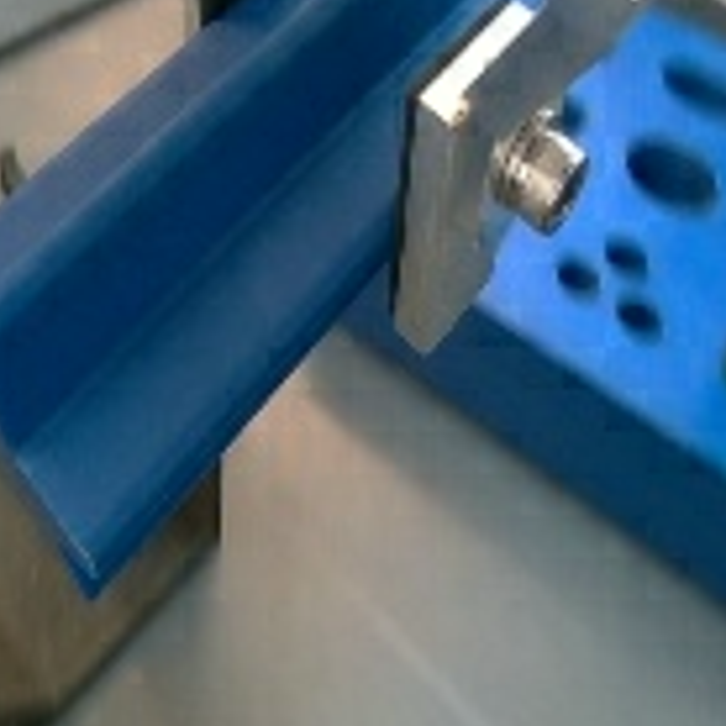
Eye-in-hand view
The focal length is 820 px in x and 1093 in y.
Between the spot at column 160, row 160 and the spot at column 670, row 197, the greater distance from the camera belongs to the spot at column 670, row 197.
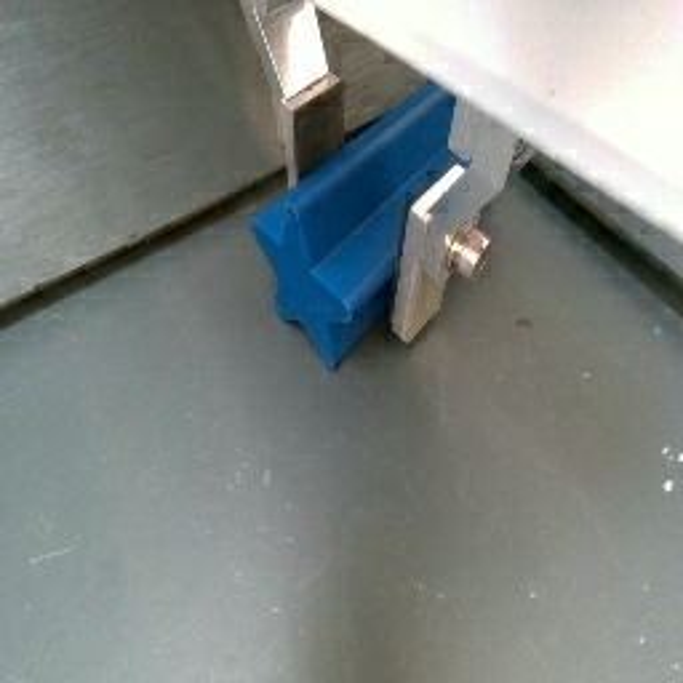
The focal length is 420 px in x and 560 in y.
Between the spot at column 188, row 644 and the spot at column 390, row 468, the greater distance from the camera belongs to the spot at column 390, row 468.
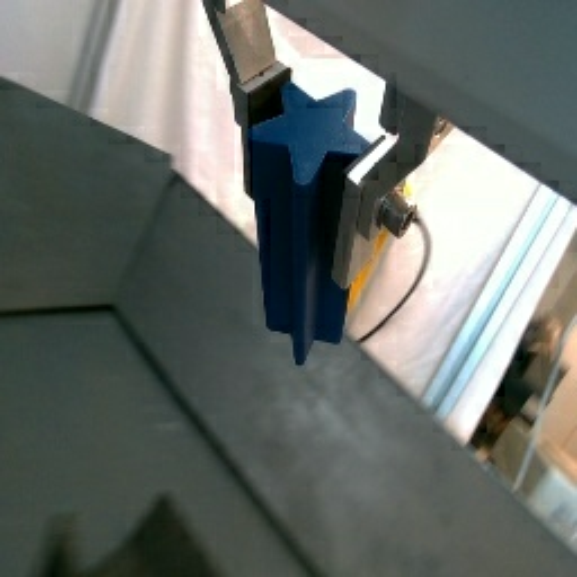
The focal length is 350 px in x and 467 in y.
Between the spot at column 210, row 93 and the spot at column 251, row 499, the greater distance from the camera belongs to the spot at column 210, row 93.
